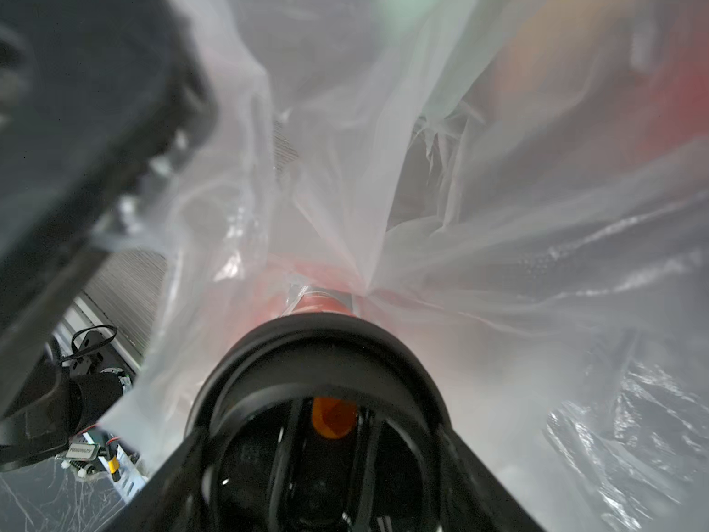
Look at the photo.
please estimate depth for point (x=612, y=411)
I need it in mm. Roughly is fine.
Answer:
Approximately 254 mm.
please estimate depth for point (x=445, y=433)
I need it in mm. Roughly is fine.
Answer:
Approximately 91 mm.
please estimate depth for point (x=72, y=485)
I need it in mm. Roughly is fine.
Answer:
Approximately 377 mm.
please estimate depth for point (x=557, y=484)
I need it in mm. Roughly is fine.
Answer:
Approximately 255 mm.
